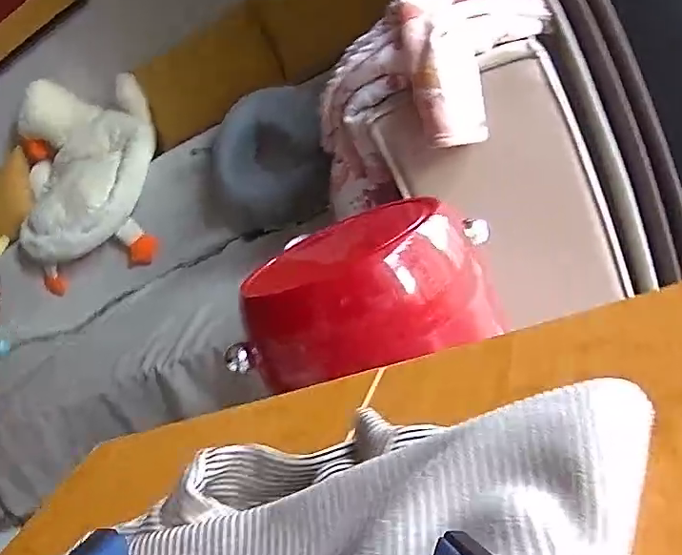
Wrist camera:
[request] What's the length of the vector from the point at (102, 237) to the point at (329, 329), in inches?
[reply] About 50.0 in apart.
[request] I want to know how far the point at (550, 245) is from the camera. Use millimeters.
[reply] Around 895 mm.
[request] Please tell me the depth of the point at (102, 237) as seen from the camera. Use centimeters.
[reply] It's 175.4 cm away.
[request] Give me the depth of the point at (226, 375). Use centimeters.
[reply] Around 107.9 cm.
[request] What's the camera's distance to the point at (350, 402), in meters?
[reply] About 0.434 m from the camera.
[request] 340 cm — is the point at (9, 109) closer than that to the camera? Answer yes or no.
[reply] Yes.
